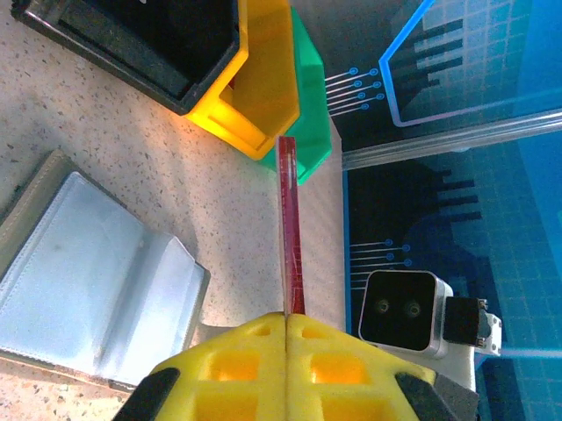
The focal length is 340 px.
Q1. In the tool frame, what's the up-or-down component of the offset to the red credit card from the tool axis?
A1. 32 mm up

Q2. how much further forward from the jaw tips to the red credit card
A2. Approximately 7 mm

